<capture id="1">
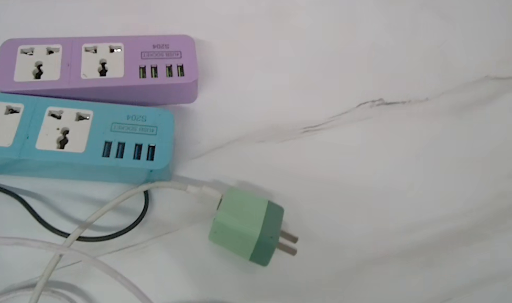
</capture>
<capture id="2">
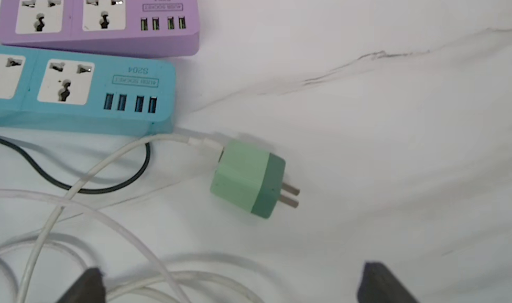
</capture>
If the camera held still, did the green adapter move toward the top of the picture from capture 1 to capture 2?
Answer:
Yes.
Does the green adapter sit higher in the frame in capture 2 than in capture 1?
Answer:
Yes.
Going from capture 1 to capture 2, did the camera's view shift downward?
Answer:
Yes.
